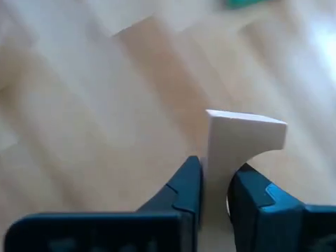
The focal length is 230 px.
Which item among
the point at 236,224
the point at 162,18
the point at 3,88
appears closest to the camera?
the point at 236,224

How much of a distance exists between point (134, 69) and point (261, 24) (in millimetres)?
125

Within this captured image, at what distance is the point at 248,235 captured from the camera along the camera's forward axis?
6.6 cm

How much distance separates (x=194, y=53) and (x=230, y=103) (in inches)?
2.02

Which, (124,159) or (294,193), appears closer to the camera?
(124,159)

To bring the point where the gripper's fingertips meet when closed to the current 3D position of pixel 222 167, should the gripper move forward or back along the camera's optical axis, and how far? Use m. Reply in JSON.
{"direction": "back", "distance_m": 0.023}

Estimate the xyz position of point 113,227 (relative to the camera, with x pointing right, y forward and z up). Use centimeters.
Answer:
(-0.9, 3.7, -1.6)

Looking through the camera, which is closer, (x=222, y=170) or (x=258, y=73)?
(x=222, y=170)

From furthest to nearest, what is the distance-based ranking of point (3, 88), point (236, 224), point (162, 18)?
point (162, 18), point (3, 88), point (236, 224)

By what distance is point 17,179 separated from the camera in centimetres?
15.1

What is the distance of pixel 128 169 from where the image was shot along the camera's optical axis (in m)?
0.16

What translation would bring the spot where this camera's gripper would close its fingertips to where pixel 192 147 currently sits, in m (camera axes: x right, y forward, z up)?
(-0.002, 0.067, 0.002)

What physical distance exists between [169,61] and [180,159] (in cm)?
7.7

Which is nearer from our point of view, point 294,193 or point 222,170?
point 222,170

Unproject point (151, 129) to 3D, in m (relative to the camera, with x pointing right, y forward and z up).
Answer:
(-0.012, 0.171, -0.003)

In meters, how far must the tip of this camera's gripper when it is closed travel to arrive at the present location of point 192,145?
0.07

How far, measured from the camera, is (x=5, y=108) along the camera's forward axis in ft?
0.51

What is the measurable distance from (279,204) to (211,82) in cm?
13.8

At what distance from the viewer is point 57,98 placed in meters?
0.16

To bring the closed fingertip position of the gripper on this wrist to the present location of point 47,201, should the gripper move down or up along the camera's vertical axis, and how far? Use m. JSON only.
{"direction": "down", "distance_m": 0.030}

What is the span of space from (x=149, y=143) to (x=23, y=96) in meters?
0.09

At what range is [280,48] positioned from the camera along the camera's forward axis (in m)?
0.20

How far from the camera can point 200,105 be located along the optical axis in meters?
0.18

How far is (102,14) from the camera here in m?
0.18

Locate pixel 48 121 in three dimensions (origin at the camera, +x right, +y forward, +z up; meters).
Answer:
(-0.079, 0.159, 0.003)

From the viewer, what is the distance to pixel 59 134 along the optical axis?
0.16 metres

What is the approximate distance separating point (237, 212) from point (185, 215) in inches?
1.23
